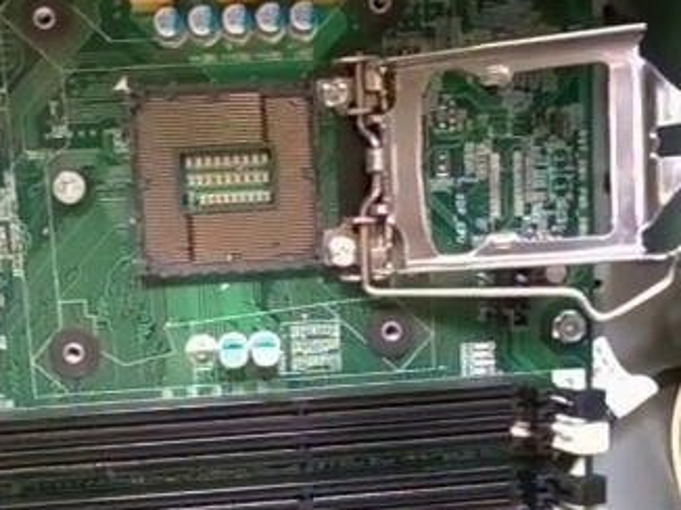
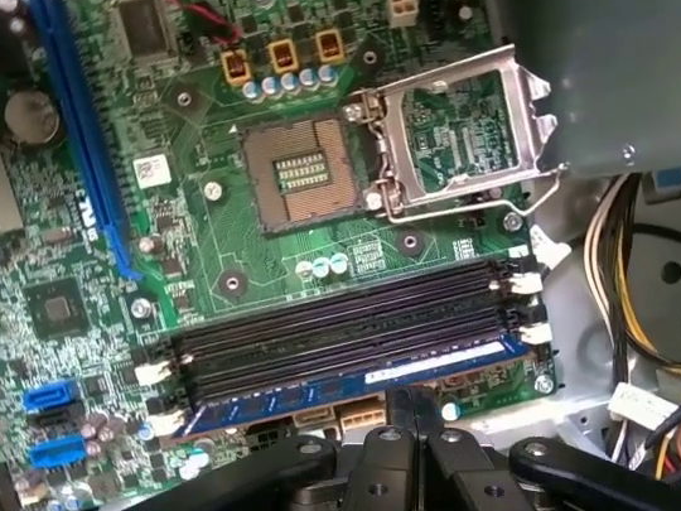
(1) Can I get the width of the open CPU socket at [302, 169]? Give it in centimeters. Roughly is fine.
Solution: 4 cm.
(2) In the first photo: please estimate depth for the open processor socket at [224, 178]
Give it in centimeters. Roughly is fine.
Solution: 19 cm.
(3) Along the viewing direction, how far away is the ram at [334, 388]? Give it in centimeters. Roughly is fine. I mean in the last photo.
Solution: 19 cm.
